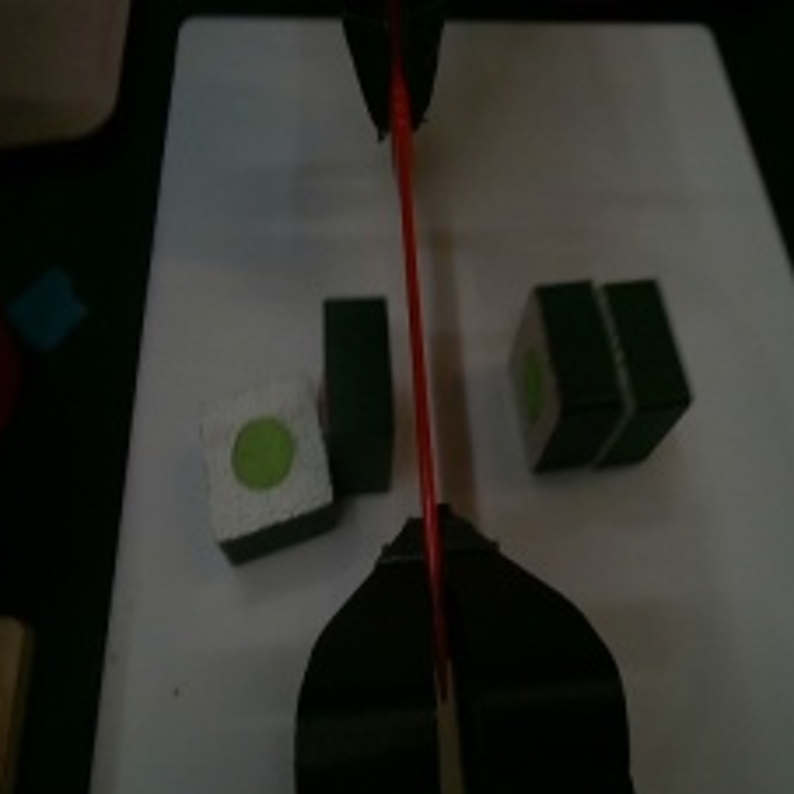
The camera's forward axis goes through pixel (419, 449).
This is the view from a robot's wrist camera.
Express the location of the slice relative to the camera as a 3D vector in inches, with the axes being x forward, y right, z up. (6.1, -0.7, 0.6)
